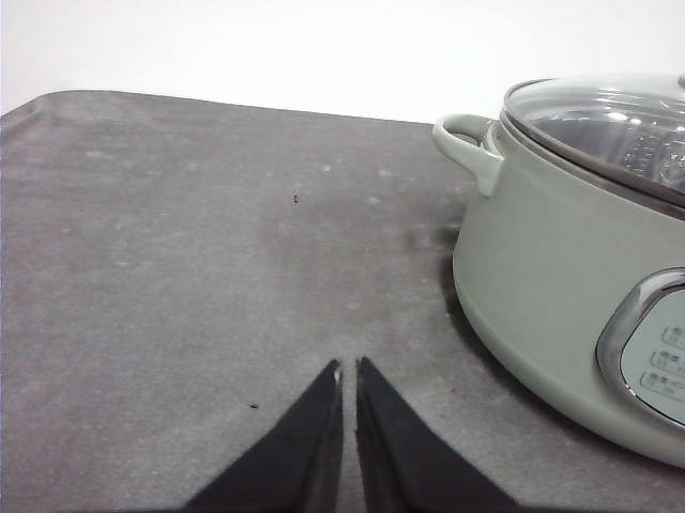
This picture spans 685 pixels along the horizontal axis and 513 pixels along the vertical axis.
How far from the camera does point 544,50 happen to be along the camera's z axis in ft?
2.25

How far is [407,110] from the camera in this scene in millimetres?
724

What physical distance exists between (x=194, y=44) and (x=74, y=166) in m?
0.27

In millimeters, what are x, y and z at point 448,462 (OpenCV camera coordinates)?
(15, 34, 79)

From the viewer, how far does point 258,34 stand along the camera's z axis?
0.66m

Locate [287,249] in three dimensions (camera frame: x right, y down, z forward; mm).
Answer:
(-56, -5, 392)

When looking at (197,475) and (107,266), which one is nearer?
(197,475)

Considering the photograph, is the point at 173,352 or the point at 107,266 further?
the point at 107,266

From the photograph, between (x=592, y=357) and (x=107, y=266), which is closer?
(x=592, y=357)

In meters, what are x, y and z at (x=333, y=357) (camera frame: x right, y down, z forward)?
(-0.014, 0.062, 0.295)

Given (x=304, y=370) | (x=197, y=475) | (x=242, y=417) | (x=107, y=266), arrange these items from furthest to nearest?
(x=107, y=266) > (x=304, y=370) > (x=242, y=417) > (x=197, y=475)

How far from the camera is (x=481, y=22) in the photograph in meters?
0.66

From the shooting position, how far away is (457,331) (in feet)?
1.08

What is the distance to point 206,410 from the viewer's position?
252 millimetres

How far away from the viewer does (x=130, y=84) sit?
0.68 meters

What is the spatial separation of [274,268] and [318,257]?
0.04 meters

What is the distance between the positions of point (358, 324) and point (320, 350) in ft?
0.12

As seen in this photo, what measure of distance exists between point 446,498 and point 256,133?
593 millimetres

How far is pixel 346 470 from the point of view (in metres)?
0.23

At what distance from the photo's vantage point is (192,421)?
24.6 cm

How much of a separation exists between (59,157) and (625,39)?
2.396 feet

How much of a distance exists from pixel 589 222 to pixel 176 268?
0.27 metres

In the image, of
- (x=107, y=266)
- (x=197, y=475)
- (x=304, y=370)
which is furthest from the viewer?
(x=107, y=266)
